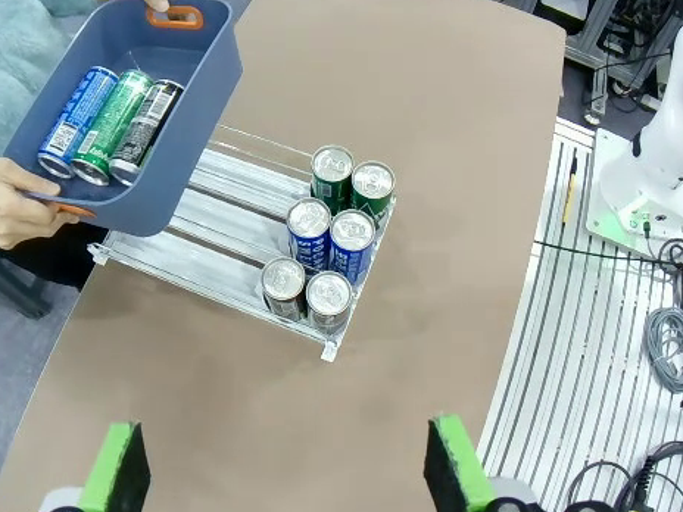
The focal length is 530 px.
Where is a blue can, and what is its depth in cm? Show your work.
Location: (309, 217)
Edge pixels: (290, 235), (328, 235)
Span in the image = 328 - 290 = 38 px
Real span: about 4.3 cm
Distance from the camera = focal length * real span / span in the image = 530 * 4.3 / 38 = 60.0 cm
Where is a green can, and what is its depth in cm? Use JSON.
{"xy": [90, 158], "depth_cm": 54.3}
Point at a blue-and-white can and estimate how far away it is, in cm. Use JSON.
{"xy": [352, 227], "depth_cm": 59.5}
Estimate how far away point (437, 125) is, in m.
0.806
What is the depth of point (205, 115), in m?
0.584
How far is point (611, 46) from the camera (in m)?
1.714
